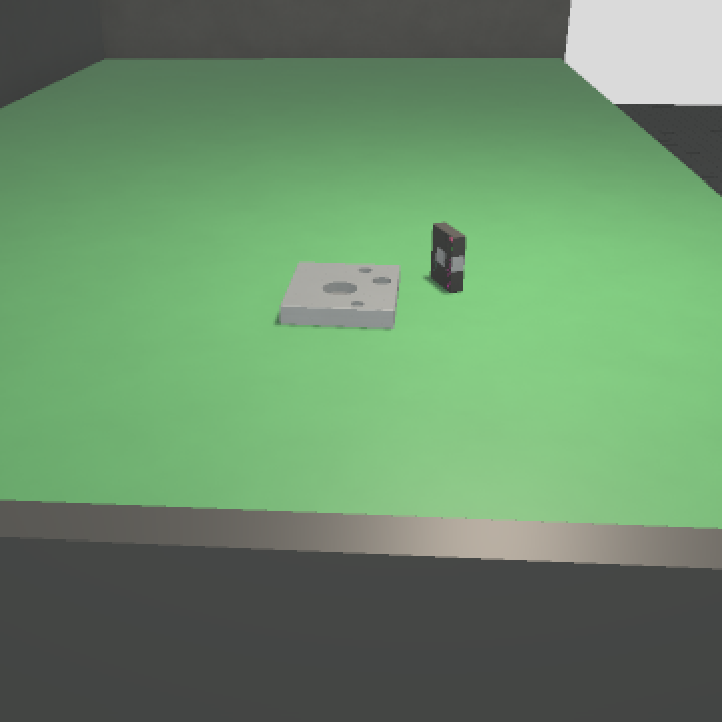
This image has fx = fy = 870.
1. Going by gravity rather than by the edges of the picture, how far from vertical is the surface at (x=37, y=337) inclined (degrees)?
90°
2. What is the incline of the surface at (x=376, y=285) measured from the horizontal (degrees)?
3°
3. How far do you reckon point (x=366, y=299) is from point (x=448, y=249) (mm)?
104 mm
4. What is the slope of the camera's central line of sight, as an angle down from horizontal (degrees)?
27°
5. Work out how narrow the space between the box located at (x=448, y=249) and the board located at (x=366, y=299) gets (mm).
32 mm
